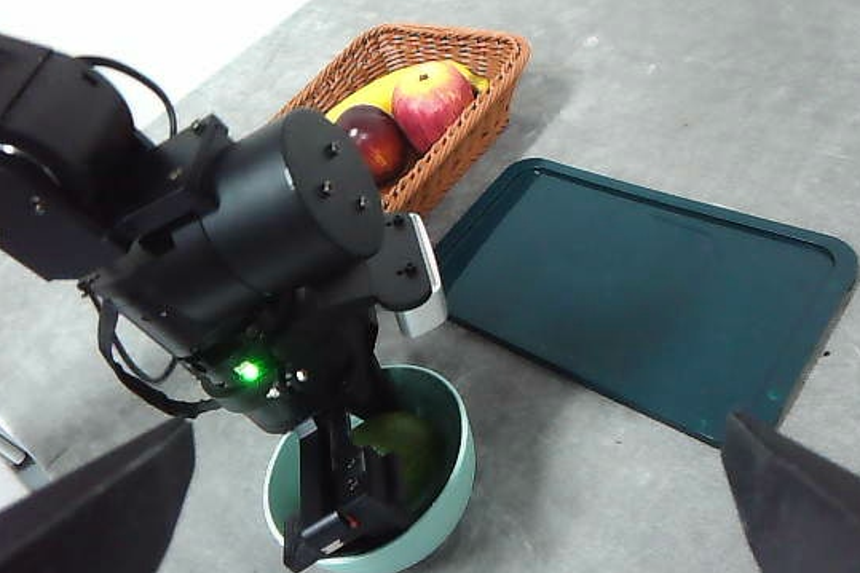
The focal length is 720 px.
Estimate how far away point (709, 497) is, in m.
0.382
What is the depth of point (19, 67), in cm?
23.3
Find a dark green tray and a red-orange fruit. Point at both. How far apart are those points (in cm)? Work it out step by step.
Dark green tray: pixel (639, 292), depth: about 47.8 cm
Red-orange fruit: pixel (431, 98), depth: about 57.9 cm
Offset across the image: about 20.9 cm
Depth offset = 57.9 - 47.8 = 10.1 cm
Straight-line distance = sqrt(offset across the image^2 + depth offset^2) = sqrt(20.9^2 + 10.1^2) = 23.2 cm
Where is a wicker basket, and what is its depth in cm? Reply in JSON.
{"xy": [471, 125], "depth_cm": 56.4}
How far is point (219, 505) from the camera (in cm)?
46.0
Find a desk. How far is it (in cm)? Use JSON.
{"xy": [701, 75], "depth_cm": 62.5}
